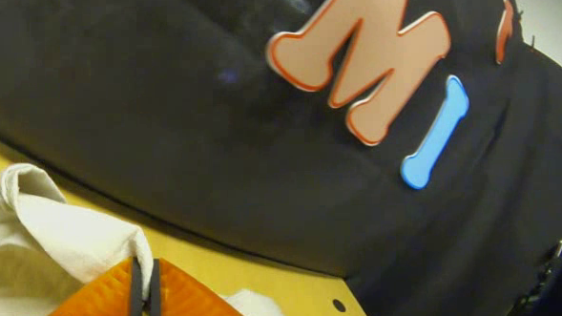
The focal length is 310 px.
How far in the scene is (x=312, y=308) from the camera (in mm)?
605

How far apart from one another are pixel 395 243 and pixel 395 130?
44.8cm

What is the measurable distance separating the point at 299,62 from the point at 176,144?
0.189 meters

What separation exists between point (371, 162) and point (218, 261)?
0.321 metres

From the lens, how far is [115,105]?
0.301m

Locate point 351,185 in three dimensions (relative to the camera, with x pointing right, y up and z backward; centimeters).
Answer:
(12.8, -5.5, -53.2)

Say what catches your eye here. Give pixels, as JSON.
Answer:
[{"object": "trousers", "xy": [37, 235]}]

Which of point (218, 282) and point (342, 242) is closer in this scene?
point (218, 282)

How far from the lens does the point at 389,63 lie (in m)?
0.404

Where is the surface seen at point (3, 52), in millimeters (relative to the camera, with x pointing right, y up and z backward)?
(-288, 131, -207)

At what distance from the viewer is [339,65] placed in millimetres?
374

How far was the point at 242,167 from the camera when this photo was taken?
0.419m

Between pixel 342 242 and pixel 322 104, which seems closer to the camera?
pixel 322 104

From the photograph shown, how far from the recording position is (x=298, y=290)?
0.625 meters

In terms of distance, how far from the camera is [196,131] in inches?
14.12

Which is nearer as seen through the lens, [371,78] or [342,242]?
[371,78]

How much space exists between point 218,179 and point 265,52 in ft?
0.674

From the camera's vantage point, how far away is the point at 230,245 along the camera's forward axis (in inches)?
21.19
